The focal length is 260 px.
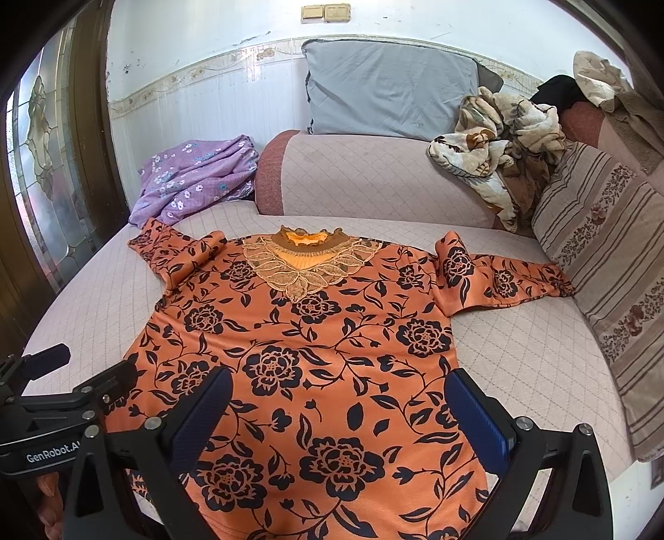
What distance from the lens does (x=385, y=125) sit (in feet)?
2.15

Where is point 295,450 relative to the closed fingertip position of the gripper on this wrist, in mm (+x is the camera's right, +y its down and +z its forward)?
(-43, 125, 95)

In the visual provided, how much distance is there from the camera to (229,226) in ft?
2.03

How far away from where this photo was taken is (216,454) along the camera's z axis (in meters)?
0.21

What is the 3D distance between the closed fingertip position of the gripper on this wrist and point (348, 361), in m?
0.18

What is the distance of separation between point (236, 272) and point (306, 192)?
0.33m

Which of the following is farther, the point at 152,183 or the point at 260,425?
the point at 152,183

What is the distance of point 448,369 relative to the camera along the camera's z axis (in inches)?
11.59

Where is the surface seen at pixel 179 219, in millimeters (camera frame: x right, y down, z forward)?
(-461, -212, 632)

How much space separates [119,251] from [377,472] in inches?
31.93

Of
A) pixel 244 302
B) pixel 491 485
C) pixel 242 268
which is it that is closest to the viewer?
pixel 491 485

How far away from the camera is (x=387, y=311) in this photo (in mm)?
390

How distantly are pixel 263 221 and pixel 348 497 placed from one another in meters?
0.64

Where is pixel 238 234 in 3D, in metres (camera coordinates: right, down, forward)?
(-0.239, -0.139, 0.588)

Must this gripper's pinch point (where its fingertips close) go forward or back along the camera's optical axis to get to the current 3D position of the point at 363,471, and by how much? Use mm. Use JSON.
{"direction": "forward", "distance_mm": 78}

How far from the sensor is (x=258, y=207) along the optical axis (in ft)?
2.35

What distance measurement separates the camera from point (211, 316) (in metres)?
0.37

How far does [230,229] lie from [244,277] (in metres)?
0.23

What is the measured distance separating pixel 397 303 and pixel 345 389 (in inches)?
6.95

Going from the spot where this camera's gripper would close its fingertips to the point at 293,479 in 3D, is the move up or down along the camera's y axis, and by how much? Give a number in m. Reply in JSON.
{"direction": "down", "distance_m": 0.146}

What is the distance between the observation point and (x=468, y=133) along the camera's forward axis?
0.57 meters

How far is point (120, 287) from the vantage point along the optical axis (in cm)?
42.5

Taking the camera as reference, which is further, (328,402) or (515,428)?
(328,402)

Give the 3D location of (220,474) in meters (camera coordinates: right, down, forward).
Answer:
(-0.116, 0.185, 0.191)

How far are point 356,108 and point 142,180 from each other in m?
0.90

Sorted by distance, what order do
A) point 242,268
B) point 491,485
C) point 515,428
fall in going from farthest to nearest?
point 242,268 > point 491,485 > point 515,428

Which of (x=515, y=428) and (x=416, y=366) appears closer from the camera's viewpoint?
(x=515, y=428)
